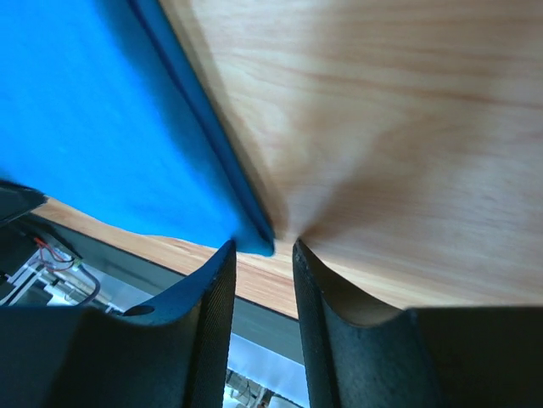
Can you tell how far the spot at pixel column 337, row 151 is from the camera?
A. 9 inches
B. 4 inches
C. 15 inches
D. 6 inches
B.
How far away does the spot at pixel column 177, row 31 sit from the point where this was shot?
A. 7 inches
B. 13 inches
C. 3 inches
C.
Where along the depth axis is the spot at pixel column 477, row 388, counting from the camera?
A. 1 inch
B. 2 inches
A.
